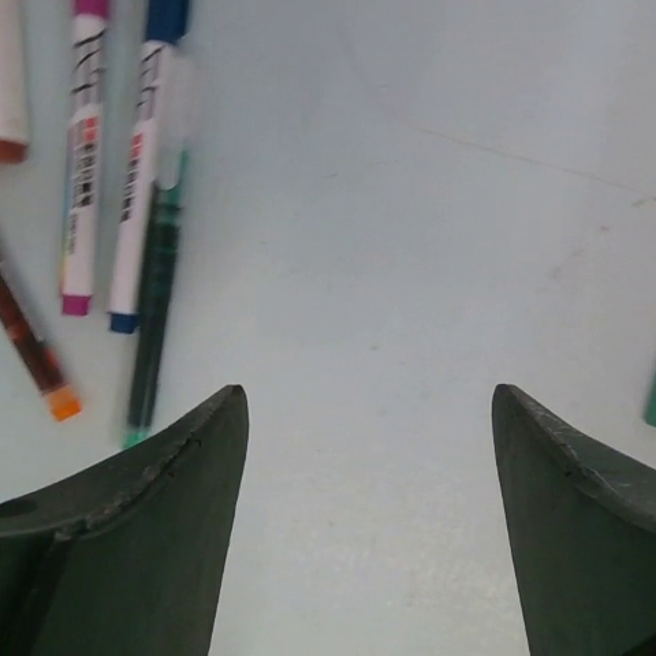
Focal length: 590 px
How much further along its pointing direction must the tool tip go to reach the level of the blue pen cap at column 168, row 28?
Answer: 12.3 centimeters.
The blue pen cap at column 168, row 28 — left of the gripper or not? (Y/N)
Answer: Y.
